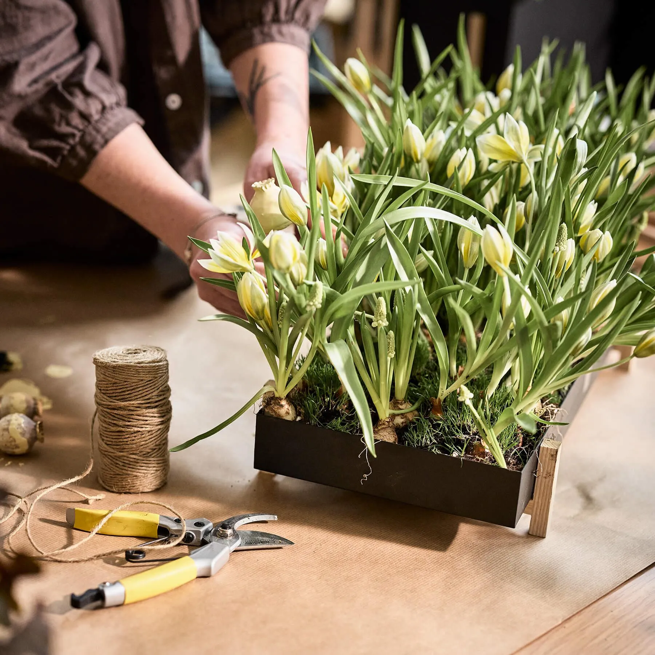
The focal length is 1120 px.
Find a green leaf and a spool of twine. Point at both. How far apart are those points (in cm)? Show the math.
Green leaf: pixel (427, 188), depth ≈ 93.3 cm
Spool of twine: pixel (132, 418), depth ≈ 96.7 cm
Offset across the image ≈ 31.7 cm
Depth offset = 96.7 - 93.3 = 3.4 cm
Distance = √(offset across the image² + depth offset²) = √(31.7² + 3.4²) = 31.9 cm
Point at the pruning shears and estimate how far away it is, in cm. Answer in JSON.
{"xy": [174, 566], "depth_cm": 86.7}
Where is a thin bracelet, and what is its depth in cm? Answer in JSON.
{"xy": [196, 229], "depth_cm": 114.5}
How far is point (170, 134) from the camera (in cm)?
153.6
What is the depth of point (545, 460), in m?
0.959
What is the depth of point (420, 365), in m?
1.043
